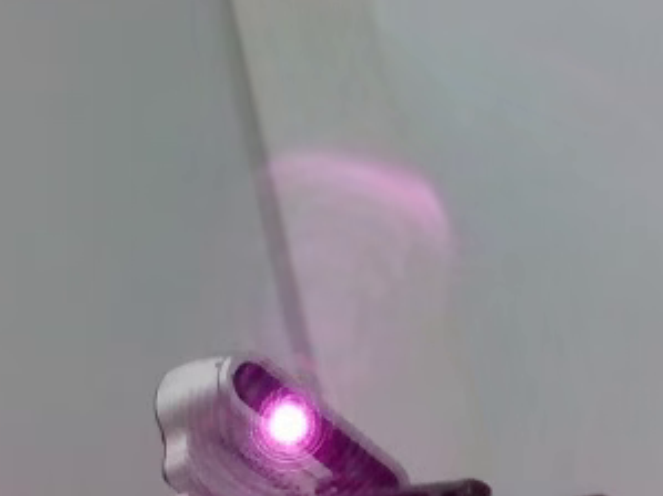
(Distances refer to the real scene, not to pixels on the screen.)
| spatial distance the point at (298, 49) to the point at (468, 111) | 0.4 m. |
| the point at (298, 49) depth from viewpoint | 1.3 m. |
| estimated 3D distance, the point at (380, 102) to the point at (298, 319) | 0.4 m. |
